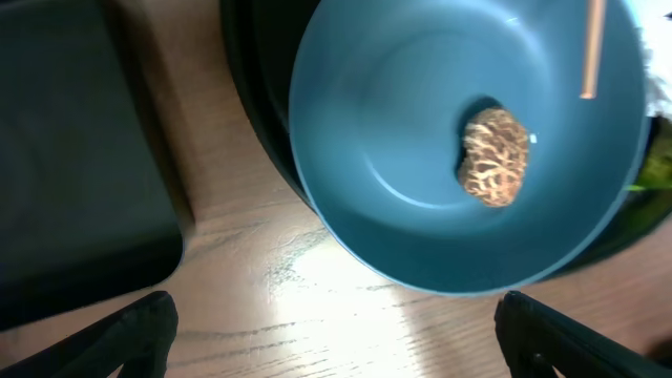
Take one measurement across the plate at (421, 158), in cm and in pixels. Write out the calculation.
Real span ≈ 20.0 cm
Edge pixels: (291, 147), (644, 147)
Apparent span = 644 - 291 = 353 px
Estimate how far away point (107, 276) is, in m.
0.219
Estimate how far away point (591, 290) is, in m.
0.261
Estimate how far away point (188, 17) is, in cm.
20.7
